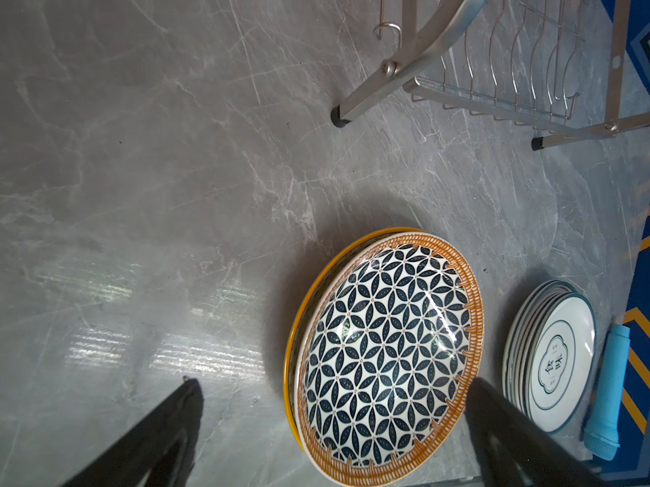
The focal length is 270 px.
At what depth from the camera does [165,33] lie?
17.7 centimetres

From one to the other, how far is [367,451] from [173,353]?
0.182 meters

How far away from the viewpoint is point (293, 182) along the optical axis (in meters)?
0.222

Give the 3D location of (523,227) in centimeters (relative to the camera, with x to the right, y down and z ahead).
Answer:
(27.9, -2.2, 37.0)

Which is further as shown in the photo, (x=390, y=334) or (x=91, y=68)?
(x=390, y=334)

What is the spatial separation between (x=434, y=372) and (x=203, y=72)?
12.82 inches

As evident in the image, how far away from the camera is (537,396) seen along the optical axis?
357 mm

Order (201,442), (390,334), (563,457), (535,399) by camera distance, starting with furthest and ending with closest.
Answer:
(535,399)
(390,334)
(201,442)
(563,457)

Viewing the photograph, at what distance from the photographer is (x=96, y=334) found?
178 millimetres

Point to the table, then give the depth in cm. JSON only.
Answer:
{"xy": [124, 211], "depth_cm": 17.8}

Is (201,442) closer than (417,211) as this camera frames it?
Yes

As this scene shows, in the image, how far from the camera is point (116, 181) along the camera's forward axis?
0.571ft

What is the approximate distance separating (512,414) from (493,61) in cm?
37.2

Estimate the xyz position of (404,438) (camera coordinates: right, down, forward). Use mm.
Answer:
(77, 176, 264)

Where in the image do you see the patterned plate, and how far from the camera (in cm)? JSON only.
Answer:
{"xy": [391, 358], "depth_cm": 26.9}

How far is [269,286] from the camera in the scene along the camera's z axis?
22.3 centimetres

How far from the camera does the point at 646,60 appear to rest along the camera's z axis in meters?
0.496

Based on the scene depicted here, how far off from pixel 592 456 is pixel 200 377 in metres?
0.812

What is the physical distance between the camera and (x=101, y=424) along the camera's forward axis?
184 mm
